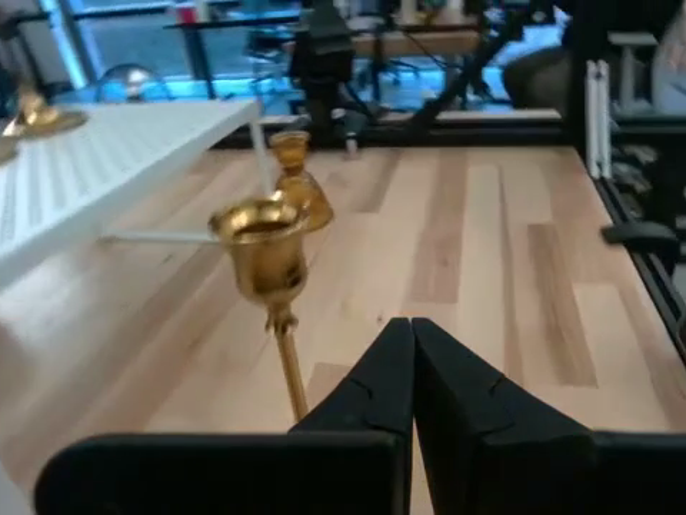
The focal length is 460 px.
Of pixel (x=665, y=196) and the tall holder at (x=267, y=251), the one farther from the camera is pixel (x=665, y=196).
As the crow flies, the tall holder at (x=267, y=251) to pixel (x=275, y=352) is 0.216 m.
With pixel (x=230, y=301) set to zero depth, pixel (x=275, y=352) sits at -0.065 m.
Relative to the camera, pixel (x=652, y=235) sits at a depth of 0.407 m.
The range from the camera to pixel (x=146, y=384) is 0.333 m.
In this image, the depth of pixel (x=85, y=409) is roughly 0.318 m.
